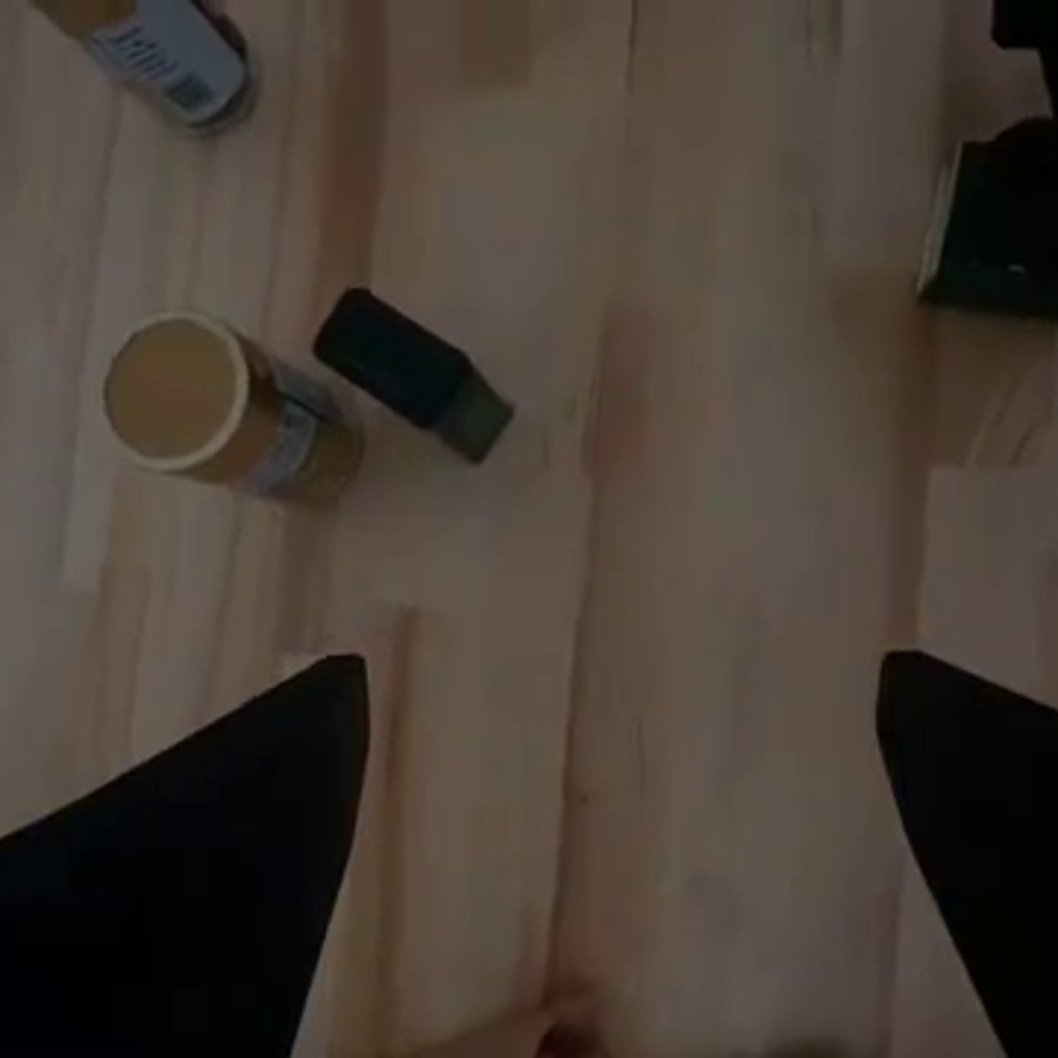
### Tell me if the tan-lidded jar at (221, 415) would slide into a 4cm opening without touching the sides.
no

